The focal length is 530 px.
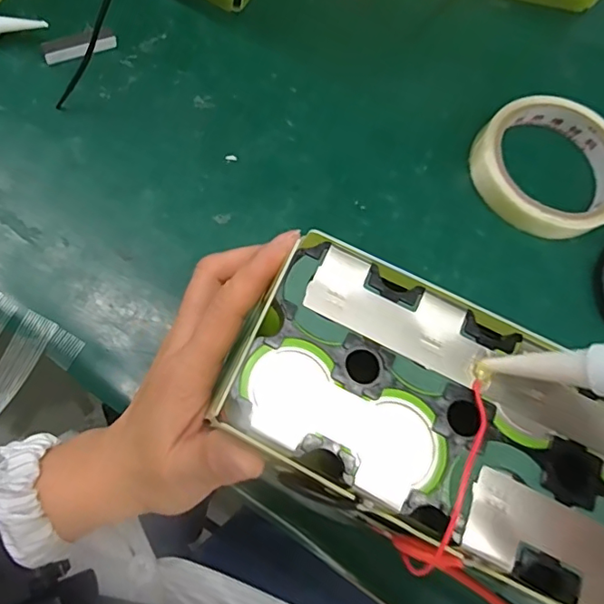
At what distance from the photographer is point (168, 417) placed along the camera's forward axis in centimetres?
21.6

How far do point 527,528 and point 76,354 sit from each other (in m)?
0.229

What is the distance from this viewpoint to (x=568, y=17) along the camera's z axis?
1.438 ft

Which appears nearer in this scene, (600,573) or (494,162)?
(600,573)

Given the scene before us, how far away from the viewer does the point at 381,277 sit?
190mm

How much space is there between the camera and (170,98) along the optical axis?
347 millimetres

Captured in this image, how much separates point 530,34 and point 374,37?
12.6 centimetres

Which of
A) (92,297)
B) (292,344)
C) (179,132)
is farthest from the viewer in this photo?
(179,132)

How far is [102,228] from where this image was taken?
0.314 metres

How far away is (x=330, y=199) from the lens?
1.161ft

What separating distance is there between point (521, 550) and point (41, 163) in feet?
1.042

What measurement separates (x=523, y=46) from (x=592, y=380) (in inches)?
13.87

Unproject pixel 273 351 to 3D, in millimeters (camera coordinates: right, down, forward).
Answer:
(-11, 15, 174)

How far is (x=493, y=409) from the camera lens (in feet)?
0.612

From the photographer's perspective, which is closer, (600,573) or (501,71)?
(600,573)

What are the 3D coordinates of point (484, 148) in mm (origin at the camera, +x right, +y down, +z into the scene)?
(116, -104, 369)

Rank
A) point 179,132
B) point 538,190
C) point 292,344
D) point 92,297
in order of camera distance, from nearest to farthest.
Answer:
1. point 292,344
2. point 92,297
3. point 179,132
4. point 538,190

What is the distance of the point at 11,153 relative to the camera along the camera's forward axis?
312 millimetres

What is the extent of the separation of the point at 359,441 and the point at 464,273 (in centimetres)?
21.5

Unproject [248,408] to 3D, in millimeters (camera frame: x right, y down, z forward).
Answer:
(-18, 32, 167)

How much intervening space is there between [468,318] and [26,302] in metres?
0.238

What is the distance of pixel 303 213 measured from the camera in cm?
34.8

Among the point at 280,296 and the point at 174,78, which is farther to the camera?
the point at 174,78
